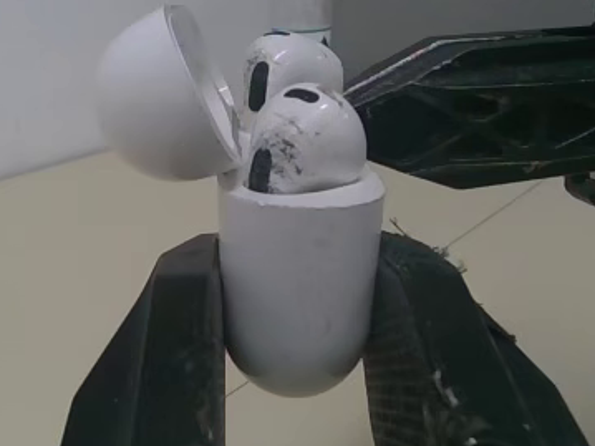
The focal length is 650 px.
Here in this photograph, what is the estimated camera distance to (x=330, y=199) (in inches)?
2.97

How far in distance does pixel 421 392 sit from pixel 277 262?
2.1 cm

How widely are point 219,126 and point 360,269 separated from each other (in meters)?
0.02

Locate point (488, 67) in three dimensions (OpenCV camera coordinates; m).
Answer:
(0.031, -0.026, 0.109)

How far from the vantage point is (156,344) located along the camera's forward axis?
0.07 m

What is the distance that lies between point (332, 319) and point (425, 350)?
0.049 feet

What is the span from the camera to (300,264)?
77mm

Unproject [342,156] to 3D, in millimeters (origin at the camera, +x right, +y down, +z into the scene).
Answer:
(5, -8, 77)

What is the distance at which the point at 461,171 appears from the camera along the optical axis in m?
0.11

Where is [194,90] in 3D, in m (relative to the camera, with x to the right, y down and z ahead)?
(-0.012, -0.015, 0.073)

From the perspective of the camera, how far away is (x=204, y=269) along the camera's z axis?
0.08m

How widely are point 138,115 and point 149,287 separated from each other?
0.067 ft

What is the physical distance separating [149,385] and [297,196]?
0.03 metres

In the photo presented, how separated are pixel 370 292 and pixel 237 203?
0.067 ft

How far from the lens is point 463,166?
0.368ft

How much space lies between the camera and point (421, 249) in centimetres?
8.6

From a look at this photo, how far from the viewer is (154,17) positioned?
7.7 centimetres

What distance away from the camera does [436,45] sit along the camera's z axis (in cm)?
10.9
